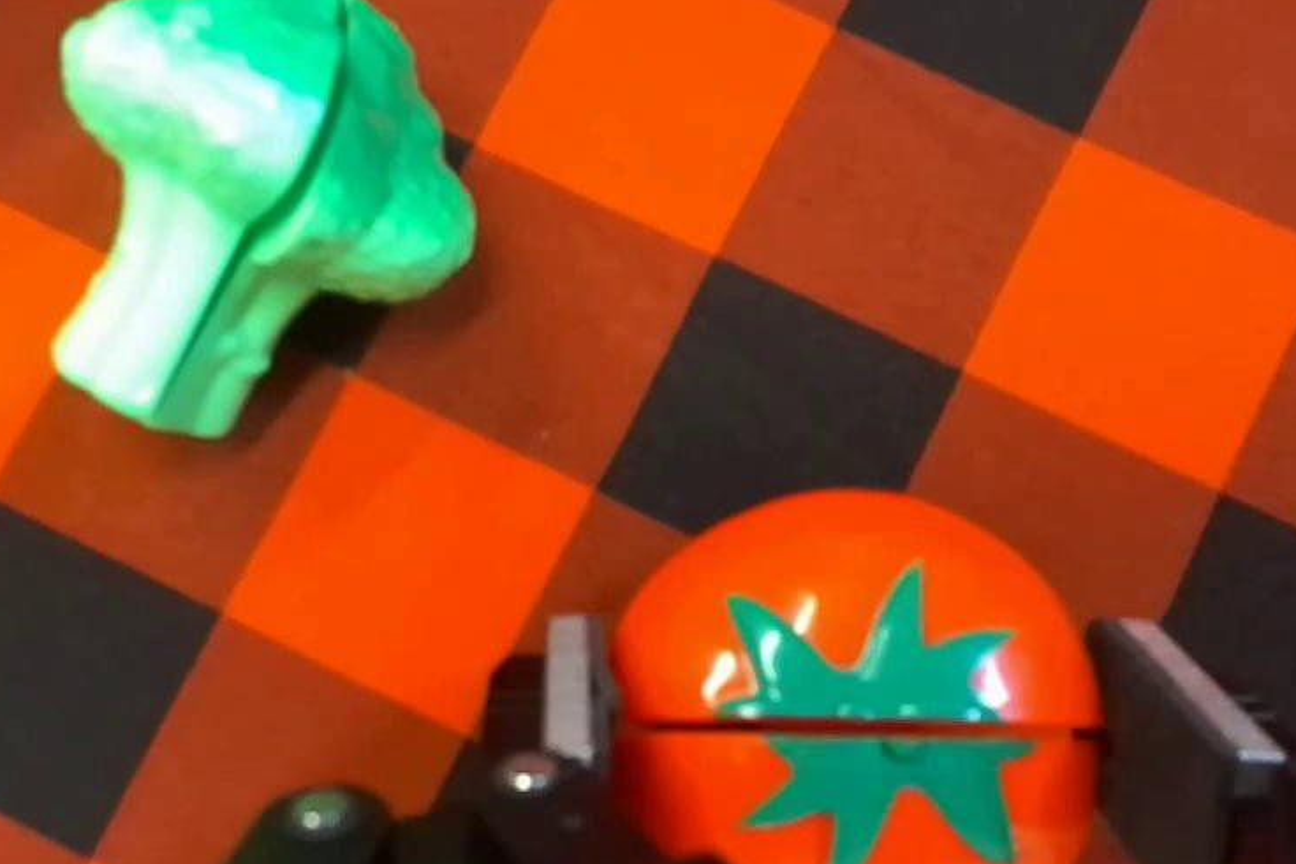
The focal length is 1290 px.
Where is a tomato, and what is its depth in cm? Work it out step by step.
Position in the image: (854, 674)
Edge pixels: (654, 573), (1073, 860)
Size in the image = sqrt((1073 - 654)^2 + (860 - 573)^2) = 508 px
Physical size ≈ 5.9 cm
Depth = focal length * physical size / size in the image = 1290 * 5.9 / 508 = 15.0 cm
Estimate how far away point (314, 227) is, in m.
0.15
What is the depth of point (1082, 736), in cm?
15.2
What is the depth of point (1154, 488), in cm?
19.1
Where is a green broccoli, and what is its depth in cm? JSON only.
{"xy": [243, 94], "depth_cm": 14.7}
